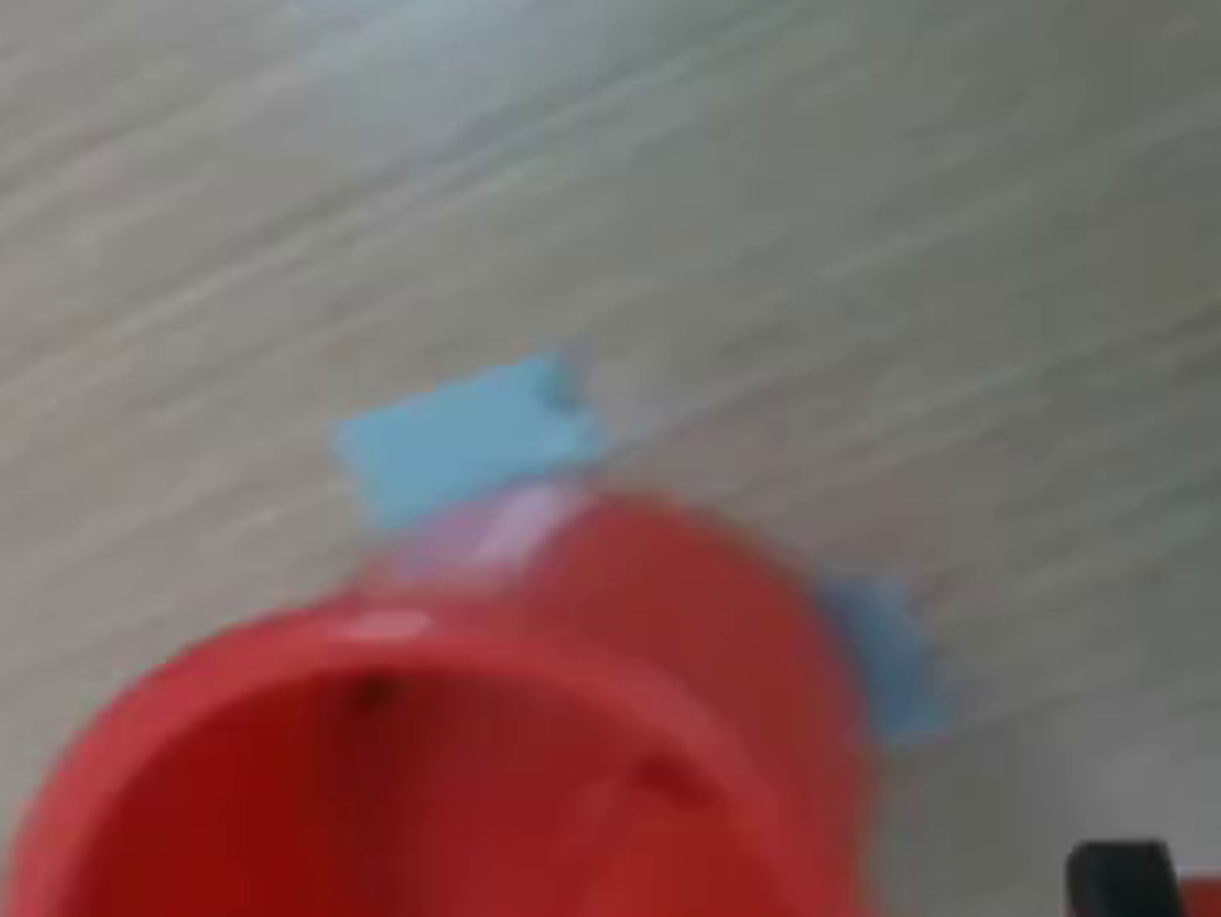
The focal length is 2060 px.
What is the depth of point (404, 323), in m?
0.28
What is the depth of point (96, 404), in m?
0.28
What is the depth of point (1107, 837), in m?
0.29
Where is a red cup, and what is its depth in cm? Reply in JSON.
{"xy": [505, 807], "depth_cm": 28.7}
